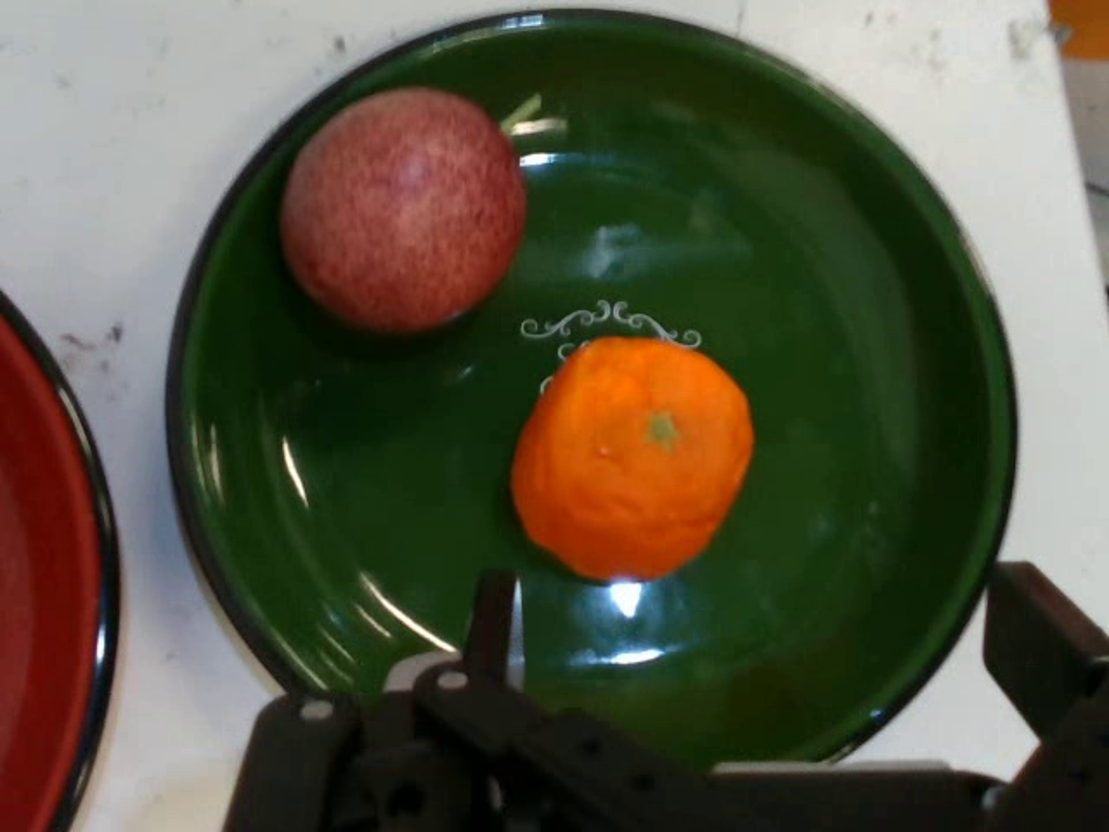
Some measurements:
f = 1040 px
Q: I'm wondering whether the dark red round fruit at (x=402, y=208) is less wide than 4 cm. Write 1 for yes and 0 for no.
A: 0
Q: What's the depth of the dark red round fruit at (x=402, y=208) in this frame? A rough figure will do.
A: The dark red round fruit at (x=402, y=208) sits about 26 cm away.
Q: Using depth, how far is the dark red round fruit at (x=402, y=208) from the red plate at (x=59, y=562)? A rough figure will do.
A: Roughly 12 cm in a straight line.
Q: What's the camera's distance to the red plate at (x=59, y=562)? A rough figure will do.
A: That's 26 cm.
